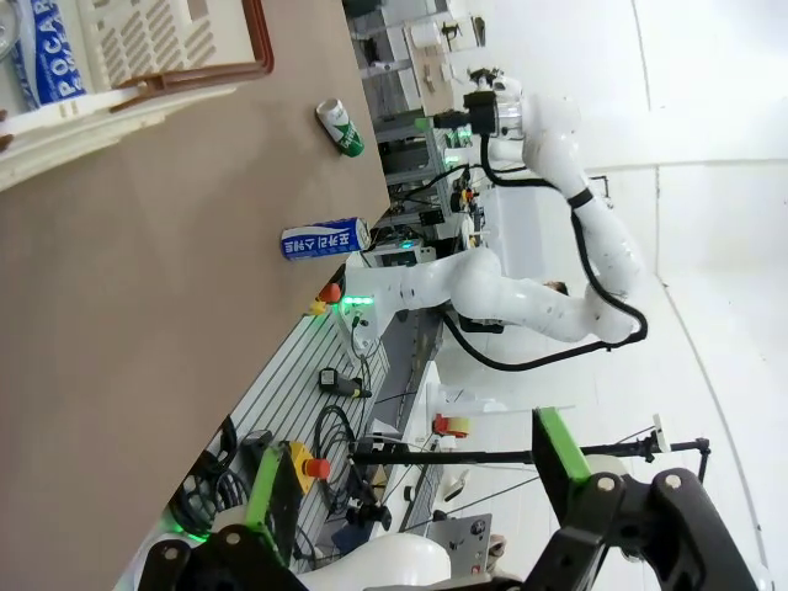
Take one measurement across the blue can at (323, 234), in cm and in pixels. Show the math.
Actual size ≈ 5.1 cm
Endpoints: (322, 223), (327, 255)
Size in the image = √((327 - 322)² + (255 - 223)²) = 32 px
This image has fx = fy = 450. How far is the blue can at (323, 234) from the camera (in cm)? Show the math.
Distance from the camera = focal length · actual size / size in the image = 450 · 5.1 / 32 = 71.7 cm
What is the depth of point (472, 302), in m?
1.141
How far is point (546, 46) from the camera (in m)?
2.981
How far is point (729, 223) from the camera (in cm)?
317.6
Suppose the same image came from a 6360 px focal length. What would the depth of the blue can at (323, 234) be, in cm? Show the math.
Distance from the camera = focal length · actual size / size in the image = 6360 · 5.1 / 32 = 1013.6 cm
